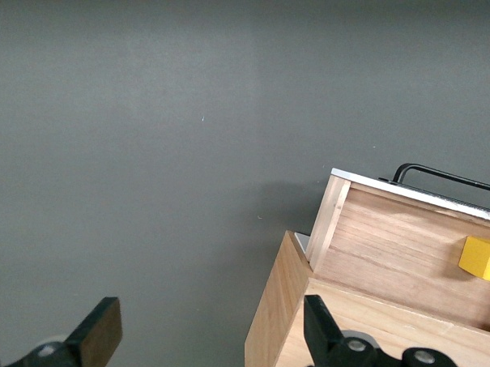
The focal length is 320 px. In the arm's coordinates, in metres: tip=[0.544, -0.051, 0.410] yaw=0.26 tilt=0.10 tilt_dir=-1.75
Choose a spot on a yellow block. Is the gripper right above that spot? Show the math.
Yellow block: pixel (475, 261)
Going straight down, the gripper lands at: (237, 191)
Offset right in the picture ≈ 0.333 m
Offset up in the picture ≈ -0.077 m
Picture right, in the arm's axes = (cos(yaw), sin(yaw)) = (cos(0.26), sin(0.26)) = (0.966, 0.257)
Picture up, in the arm's axes = (-sin(yaw), cos(yaw)) = (-0.257, 0.966)
Move = offset right * picture right + offset up * picture up = 0.333 * (0.966, 0.257) + (-0.077) * (-0.257, 0.966) = (0.341, 0.011) m
Goal = tip + move = (0.544, -0.051) + (0.341, 0.011) = (0.885, -0.040) m
Distance to move = sqrt(0.341^2 + 0.011^2) = 0.341 m
Lined up (within 0.02 m)? 0.341 >= 0.02, so no
